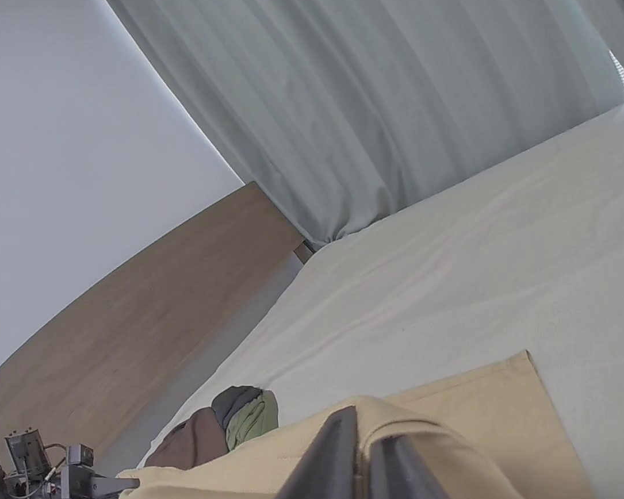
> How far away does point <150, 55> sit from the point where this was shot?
Point <150, 55> has a depth from the camera of 1.310 meters.
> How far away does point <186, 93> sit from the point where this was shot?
Point <186, 93> has a depth from the camera of 1.330 meters.
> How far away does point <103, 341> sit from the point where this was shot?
Point <103, 341> has a depth from the camera of 0.844 meters.
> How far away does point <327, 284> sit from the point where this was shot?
Point <327, 284> has a depth from the camera of 0.956 meters.
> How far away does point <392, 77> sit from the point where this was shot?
Point <392, 77> has a depth from the camera of 0.911 meters.
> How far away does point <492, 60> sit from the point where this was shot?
Point <492, 60> has a depth from the camera of 0.713 meters.
